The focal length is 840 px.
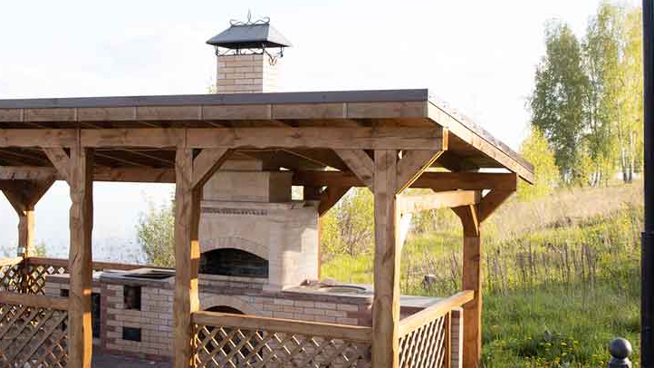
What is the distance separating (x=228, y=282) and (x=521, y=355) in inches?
137

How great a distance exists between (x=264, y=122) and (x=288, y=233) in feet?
7.82

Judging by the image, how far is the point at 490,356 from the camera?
9812 millimetres

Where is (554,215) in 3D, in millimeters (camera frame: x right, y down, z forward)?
(5839, 808, 22043)

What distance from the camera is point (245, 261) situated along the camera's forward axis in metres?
9.93

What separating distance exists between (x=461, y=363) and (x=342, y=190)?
250 centimetres

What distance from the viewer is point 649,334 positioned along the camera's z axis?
5027mm

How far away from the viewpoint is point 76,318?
8297 millimetres

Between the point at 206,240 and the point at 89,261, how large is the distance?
1.86 m

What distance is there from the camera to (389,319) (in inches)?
278

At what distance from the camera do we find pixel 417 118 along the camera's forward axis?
21.6ft

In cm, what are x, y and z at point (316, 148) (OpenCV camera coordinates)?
(-10, -31, 734)

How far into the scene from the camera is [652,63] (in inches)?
194

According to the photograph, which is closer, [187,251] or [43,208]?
[187,251]

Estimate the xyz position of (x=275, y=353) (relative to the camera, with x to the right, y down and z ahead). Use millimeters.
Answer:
(-466, 1526, 7596)

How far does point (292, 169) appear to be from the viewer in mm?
10063

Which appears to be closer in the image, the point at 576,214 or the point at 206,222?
the point at 206,222

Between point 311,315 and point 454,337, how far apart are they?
5.12 feet

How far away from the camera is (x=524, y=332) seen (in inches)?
423

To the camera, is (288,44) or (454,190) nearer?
(454,190)

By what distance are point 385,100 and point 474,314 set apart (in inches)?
144

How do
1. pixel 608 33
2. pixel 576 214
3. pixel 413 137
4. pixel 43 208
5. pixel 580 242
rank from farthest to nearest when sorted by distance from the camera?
1. pixel 43 208
2. pixel 608 33
3. pixel 576 214
4. pixel 580 242
5. pixel 413 137

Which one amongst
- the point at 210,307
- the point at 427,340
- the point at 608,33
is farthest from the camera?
the point at 608,33
